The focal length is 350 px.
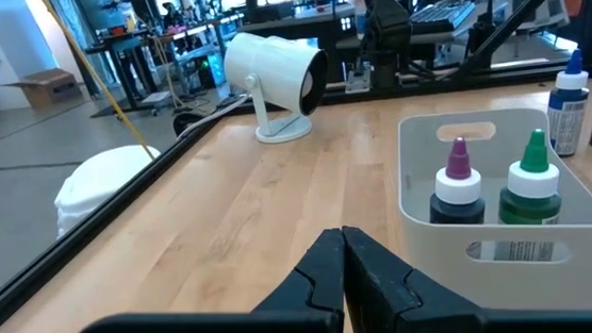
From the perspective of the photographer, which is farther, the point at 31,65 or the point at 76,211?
the point at 31,65

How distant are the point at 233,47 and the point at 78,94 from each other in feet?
19.90

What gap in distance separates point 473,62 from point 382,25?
0.20 metres

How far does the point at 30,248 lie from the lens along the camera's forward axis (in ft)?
6.67

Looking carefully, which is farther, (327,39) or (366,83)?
(327,39)

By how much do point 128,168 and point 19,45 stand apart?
5.48m

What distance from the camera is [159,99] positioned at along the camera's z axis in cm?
413.9

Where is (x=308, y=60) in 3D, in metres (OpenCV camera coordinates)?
(0.019, -0.165, 0.538)

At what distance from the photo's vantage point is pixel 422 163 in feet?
1.27

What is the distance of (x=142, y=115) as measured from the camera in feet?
13.75

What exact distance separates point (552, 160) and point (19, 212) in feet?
10.20

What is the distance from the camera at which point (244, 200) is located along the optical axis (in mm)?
458

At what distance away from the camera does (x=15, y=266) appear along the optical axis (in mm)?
1889

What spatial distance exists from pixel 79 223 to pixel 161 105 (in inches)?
158.38

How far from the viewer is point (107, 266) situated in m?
0.38

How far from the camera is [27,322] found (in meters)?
0.33

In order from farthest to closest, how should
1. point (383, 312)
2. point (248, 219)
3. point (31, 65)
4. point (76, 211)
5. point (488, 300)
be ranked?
1. point (31, 65)
2. point (76, 211)
3. point (248, 219)
4. point (488, 300)
5. point (383, 312)

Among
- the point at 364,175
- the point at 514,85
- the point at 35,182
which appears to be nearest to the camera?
the point at 364,175

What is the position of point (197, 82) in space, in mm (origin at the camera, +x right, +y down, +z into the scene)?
(-1310, -1120, 4664)

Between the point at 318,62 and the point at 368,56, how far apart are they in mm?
167

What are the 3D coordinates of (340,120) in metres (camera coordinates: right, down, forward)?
(0.084, -0.086, 0.654)

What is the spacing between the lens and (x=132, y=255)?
39.3 cm
